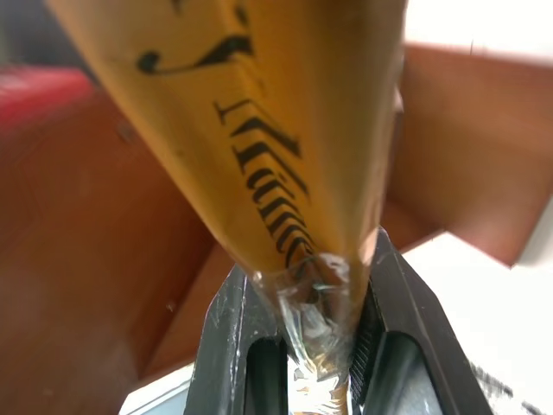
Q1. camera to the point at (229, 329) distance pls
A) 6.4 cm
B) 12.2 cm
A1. A

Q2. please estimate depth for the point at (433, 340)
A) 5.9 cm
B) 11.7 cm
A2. A

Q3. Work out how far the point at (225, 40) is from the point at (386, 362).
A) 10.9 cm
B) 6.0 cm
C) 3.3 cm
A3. B

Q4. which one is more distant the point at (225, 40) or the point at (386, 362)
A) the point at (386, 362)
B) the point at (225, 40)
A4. A

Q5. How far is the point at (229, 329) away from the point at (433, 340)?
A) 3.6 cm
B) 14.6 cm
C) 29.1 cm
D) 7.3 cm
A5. A

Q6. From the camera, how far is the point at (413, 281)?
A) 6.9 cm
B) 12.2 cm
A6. A

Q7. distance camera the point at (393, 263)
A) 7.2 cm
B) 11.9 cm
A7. A

